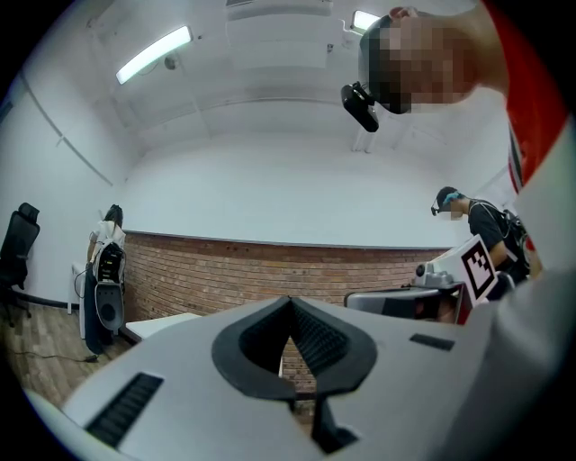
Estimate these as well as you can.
closer to viewer the point at 324,215 vs the point at 196,158	The point at 324,215
greater camera distance (the point at 407,181, the point at 329,314)	The point at 407,181
depth of the point at 232,257	4.1 ft
the point at 325,270 depth value	4.0 ft
lens-to-point at 325,272 distance	4.0 ft
